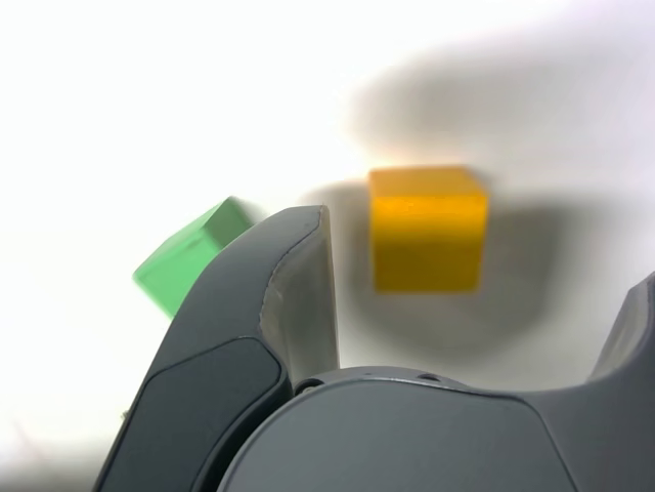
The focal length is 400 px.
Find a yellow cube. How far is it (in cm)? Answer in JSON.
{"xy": [428, 210], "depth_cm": 14.0}
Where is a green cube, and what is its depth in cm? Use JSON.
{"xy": [167, 276], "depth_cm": 15.9}
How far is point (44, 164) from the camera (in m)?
0.18
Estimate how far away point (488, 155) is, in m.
0.17
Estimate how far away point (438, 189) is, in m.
0.15
